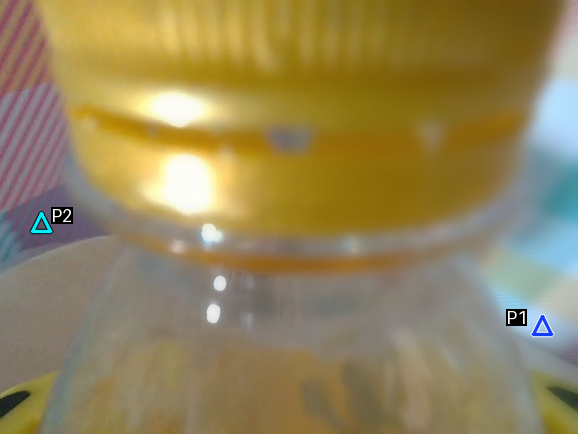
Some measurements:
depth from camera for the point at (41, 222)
Measured from the camera, the point at (41, 222) is 315 mm away.
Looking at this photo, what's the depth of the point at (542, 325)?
Seen from the camera, the point at (542, 325) lies at a depth of 615 mm.
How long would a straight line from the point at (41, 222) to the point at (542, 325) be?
distance from the point at (41, 222) to the point at (542, 325) is roughly 757 mm
